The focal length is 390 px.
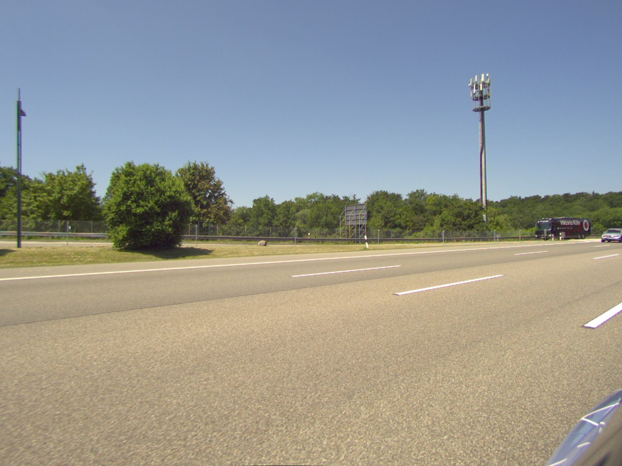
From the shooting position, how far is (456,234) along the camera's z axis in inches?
2516

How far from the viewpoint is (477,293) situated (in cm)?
914

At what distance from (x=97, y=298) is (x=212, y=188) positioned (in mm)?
36785

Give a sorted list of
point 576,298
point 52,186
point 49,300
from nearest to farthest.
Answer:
point 49,300 → point 576,298 → point 52,186

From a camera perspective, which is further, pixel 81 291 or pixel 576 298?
pixel 576 298

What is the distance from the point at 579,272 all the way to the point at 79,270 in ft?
55.0

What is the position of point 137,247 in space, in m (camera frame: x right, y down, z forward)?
(-10.68, 0.86, 23.00)

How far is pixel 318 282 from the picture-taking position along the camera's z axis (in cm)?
1043

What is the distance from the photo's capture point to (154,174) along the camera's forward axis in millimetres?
22464

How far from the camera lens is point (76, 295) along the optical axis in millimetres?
7894

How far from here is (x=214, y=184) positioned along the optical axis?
44.3 meters

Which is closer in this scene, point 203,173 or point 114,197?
point 114,197

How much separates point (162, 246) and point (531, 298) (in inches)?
828

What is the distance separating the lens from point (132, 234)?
22679mm

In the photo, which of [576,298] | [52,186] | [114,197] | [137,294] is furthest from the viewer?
[52,186]

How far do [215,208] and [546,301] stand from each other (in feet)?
119

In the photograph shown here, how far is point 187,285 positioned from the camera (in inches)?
369

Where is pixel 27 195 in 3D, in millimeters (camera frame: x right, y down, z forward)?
(-31385, -3951, 40596)

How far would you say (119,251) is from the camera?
21827mm

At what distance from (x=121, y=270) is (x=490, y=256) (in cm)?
1781

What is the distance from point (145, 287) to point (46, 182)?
3739 centimetres

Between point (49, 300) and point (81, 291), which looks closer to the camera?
point (49, 300)

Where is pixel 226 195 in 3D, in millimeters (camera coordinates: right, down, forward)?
(-9769, -4131, 44036)
